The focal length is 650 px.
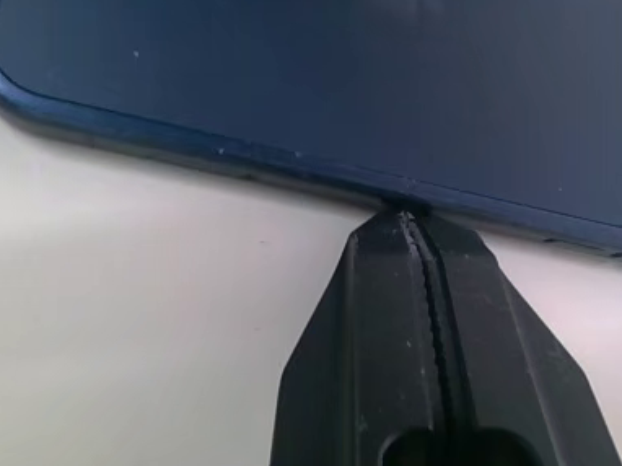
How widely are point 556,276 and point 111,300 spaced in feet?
0.242

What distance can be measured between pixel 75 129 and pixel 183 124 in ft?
0.048

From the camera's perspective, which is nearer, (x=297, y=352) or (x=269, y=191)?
(x=297, y=352)

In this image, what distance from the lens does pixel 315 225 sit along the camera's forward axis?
0.104m

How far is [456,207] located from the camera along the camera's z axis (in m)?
0.096

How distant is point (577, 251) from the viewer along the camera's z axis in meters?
0.111

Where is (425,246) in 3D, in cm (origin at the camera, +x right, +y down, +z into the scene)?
(1.4, 0.2, 7.9)

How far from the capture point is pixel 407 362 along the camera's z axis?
0.062 metres

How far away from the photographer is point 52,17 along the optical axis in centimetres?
8.8

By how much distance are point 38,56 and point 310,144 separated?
0.039 metres

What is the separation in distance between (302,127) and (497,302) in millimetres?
38

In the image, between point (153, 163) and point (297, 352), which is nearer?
point (297, 352)

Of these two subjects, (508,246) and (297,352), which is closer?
(297,352)

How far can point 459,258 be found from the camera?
7.5cm

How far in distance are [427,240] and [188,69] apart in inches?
1.60

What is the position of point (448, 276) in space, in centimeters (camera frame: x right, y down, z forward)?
(1.5, 0.5, 7.2)

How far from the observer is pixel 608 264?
118 mm

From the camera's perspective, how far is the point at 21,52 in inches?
3.45

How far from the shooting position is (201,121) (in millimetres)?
89

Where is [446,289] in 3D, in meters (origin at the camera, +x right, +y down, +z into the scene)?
(0.015, 0.006, 0.070)
